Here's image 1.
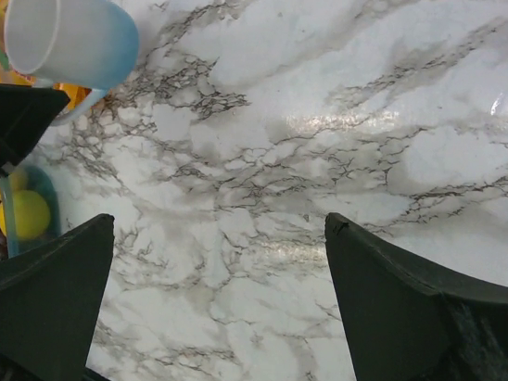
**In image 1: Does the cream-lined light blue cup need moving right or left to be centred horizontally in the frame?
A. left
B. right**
B. right

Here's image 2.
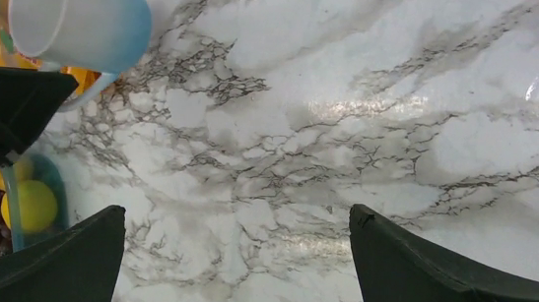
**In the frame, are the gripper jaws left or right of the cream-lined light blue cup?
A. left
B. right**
B. right

